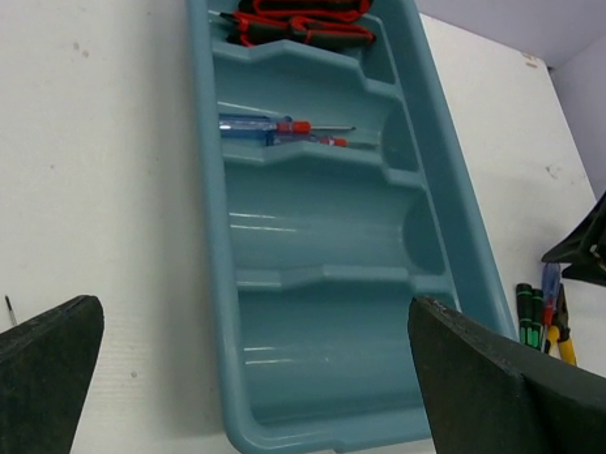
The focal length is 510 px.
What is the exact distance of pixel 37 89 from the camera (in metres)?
0.44

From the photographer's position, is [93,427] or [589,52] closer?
[93,427]

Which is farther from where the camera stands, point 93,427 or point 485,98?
point 485,98

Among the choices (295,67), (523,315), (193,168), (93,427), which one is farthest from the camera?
(523,315)

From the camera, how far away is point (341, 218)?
53.4cm

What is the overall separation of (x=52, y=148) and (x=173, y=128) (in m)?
0.11

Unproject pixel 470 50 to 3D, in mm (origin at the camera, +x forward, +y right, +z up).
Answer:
(846, 269, 284)

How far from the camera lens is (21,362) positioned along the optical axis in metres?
0.10

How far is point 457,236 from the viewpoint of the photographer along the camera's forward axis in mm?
525

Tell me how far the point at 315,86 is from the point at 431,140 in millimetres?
139

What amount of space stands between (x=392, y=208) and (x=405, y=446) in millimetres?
244

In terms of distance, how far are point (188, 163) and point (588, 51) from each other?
0.82 metres

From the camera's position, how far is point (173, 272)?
43.2 centimetres

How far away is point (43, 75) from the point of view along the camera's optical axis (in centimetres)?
45.0

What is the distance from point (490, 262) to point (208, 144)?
295 millimetres

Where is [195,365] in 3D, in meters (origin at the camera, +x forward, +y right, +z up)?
(0.408, -0.088, -0.114)

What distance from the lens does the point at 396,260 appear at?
557 mm

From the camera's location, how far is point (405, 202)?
565 millimetres

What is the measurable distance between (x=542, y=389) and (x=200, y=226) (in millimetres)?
407

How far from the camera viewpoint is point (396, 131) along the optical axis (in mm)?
607

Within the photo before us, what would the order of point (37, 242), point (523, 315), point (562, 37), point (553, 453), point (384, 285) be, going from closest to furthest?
1. point (553, 453)
2. point (37, 242)
3. point (384, 285)
4. point (523, 315)
5. point (562, 37)

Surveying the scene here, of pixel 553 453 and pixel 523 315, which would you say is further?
pixel 523 315

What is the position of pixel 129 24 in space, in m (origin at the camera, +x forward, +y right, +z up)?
(0.522, -0.179, 0.209)
